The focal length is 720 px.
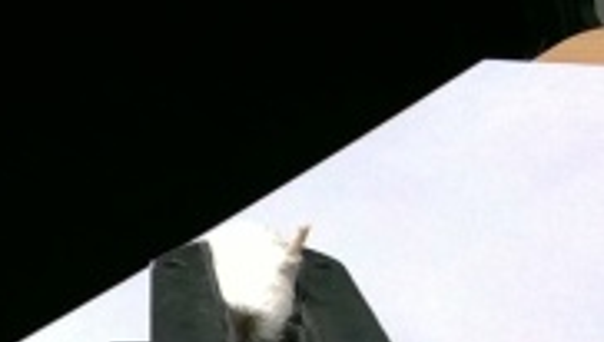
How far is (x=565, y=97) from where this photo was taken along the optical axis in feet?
1.68

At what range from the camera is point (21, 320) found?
1.12 meters

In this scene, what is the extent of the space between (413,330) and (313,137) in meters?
0.93

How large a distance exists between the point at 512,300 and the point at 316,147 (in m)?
0.94

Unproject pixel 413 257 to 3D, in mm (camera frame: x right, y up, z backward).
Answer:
(58, -47, -399)

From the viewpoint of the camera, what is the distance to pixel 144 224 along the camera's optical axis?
46.13 inches

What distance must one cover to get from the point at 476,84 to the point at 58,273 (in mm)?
782

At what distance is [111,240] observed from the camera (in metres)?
1.15

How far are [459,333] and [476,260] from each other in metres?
0.06

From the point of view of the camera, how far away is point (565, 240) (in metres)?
0.36

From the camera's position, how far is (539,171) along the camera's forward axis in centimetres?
43.4

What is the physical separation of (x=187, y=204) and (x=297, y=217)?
0.72m

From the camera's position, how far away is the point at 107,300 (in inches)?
19.19

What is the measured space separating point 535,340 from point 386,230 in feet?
0.46

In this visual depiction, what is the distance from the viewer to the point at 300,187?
1.787 feet

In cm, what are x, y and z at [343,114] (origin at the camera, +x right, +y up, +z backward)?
(6.5, 9.2, -127.6)

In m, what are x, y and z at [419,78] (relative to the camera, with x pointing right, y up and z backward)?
(0.194, 0.155, -1.318)

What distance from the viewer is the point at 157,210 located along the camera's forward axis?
1.18 metres
